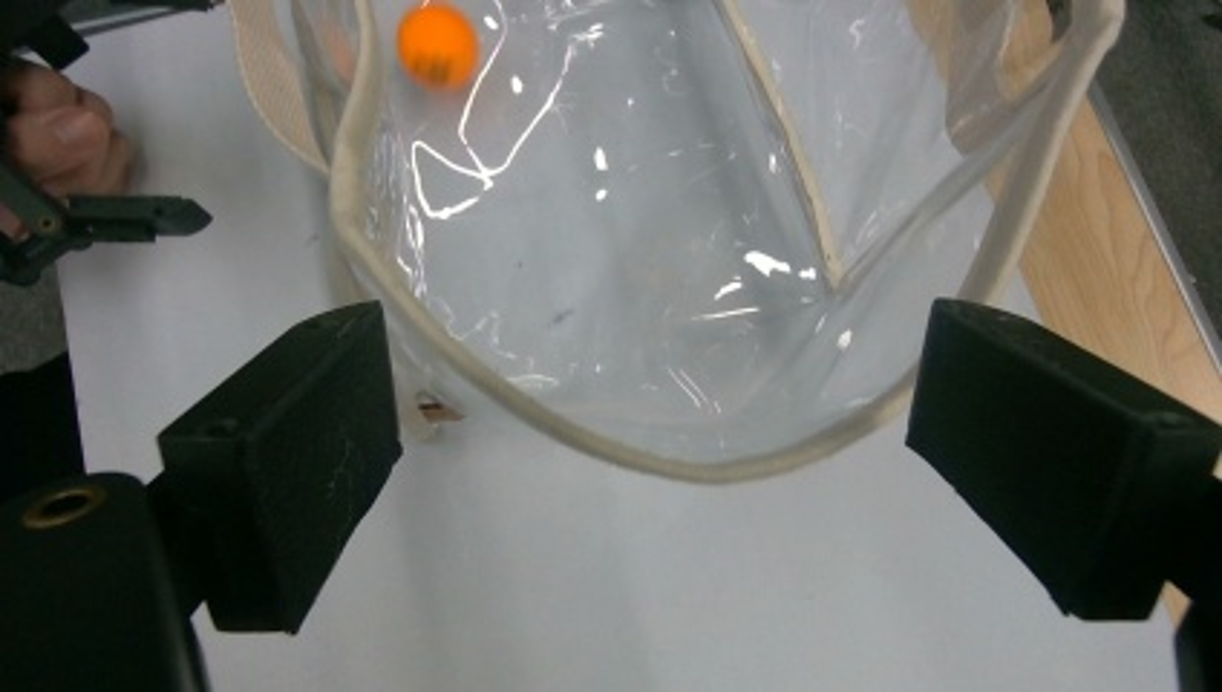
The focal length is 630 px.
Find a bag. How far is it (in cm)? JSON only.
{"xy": [658, 226], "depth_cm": 33.8}
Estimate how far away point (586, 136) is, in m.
0.347
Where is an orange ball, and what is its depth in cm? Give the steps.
Position in the image: (439, 41)
Opposite edges: (399, 46), (476, 46)
Size in the image = 476 − 399 = 77 px
True size ≈ 4.0 cm
Depth = focal length × true size ÷ size in the image = 630 × 4.0 ÷ 77 = 32.7 cm
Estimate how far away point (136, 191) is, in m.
0.340
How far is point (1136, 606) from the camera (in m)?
0.072
